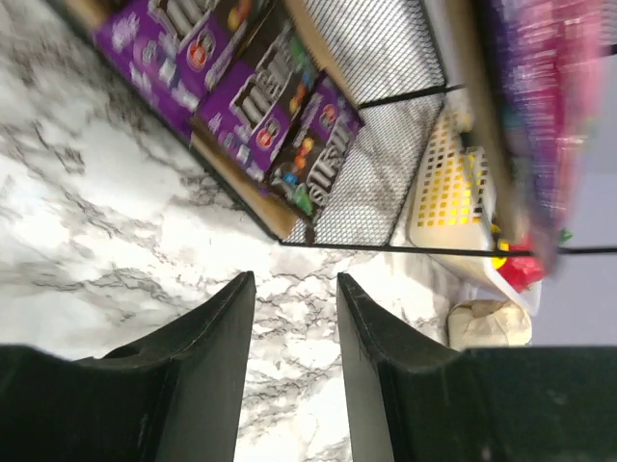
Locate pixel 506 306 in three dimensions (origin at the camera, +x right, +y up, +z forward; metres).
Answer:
(0.280, -0.102, 0.536)

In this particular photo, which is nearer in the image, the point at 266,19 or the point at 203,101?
the point at 203,101

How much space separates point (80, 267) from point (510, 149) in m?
0.201

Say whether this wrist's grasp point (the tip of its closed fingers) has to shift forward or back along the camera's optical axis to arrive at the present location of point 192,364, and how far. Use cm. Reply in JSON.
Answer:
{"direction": "back", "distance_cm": 7.6}

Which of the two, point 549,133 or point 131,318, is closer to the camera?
point 549,133

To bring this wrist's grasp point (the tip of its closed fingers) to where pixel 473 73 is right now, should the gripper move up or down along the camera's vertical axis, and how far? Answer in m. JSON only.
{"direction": "up", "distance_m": 0.072}

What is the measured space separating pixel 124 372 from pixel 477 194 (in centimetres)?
39.9

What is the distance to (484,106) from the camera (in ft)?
0.433

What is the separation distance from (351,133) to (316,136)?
0.040 meters

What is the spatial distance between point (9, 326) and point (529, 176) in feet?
0.724

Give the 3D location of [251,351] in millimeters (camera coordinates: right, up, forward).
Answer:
(-44, -85, 275)

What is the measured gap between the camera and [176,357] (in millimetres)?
71

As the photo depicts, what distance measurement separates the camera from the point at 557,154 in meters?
0.119

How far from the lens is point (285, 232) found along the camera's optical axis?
27.6 cm

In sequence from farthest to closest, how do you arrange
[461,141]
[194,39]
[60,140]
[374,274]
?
[374,274], [194,39], [60,140], [461,141]

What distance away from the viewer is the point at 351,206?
1.212ft

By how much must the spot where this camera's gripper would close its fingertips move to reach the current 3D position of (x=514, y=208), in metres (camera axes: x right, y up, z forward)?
(0.095, 0.031, 0.015)

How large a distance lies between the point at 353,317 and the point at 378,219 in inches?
12.56

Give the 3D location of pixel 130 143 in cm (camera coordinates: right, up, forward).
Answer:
(-9.8, 5.0, 20.3)

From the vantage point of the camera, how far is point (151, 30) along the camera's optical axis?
0.586 ft

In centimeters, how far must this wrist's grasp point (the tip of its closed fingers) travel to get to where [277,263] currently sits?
14.5

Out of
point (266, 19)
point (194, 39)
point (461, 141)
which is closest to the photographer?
point (461, 141)

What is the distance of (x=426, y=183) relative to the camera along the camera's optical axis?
45.6 centimetres

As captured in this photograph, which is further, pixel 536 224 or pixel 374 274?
pixel 374 274

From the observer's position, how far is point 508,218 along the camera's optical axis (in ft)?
0.555

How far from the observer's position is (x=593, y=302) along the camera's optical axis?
0.629 m

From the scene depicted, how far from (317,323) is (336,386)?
2.94 inches
